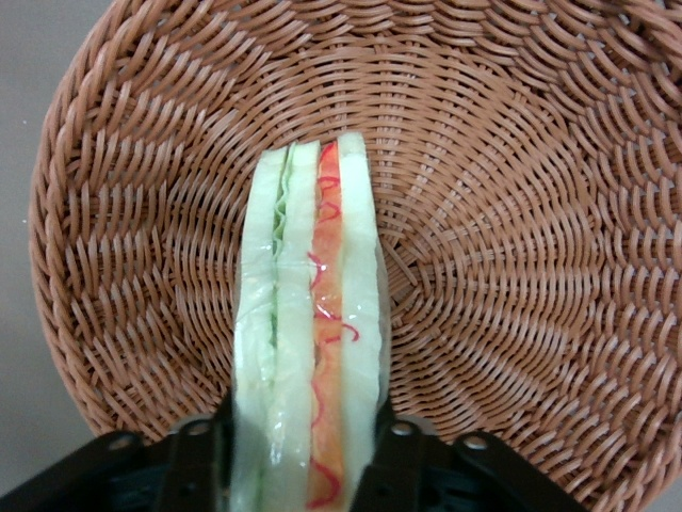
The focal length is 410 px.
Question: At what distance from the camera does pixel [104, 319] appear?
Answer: Roughly 7.7 inches

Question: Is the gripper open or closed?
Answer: The gripper is closed around the wrapped item between its jaws.

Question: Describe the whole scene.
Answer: A round, brown woven basket fills most of the view, with a plain grey surface visible at its left side. In front of it, black gripper jaws reach in from the bottom edge and hold a sandwich in clear wrapping. The sandwich has pale layers with a thin green filling and an orange filling topped with red squiggles.

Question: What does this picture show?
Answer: It shows a black gripper holding a clear-wrapped sandwich over a brown woven basket.

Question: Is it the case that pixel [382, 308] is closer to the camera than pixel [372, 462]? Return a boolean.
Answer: False

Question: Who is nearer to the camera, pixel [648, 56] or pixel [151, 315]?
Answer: Pixel [648, 56]

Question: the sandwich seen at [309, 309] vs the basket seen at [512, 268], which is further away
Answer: The basket

